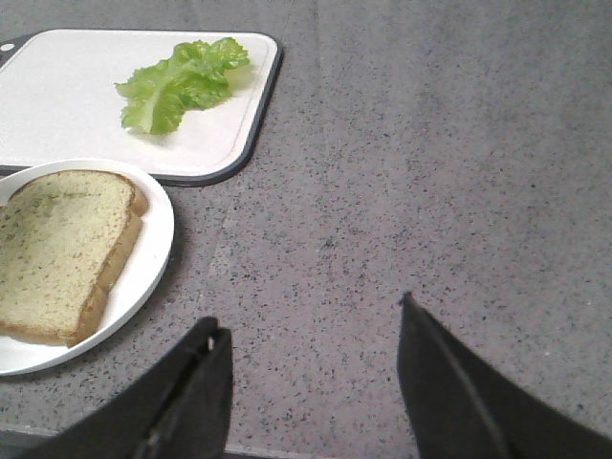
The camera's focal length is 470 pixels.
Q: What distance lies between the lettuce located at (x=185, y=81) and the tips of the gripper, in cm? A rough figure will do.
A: 39
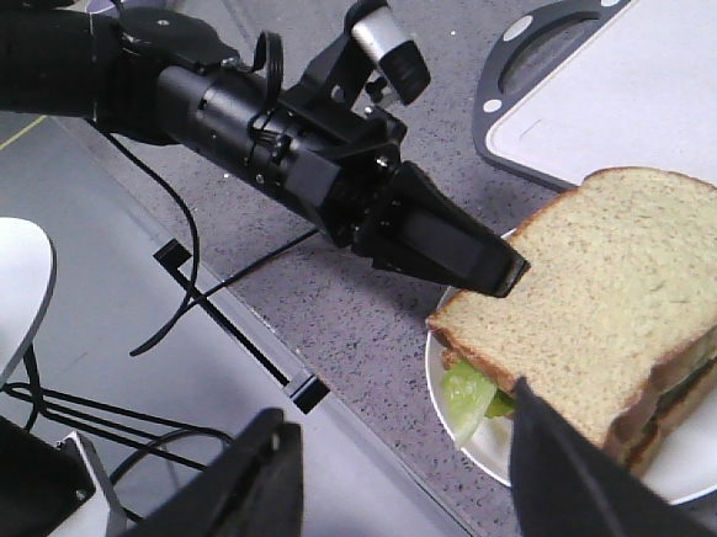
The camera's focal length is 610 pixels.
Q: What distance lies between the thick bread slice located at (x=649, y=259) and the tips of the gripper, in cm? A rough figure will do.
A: 20
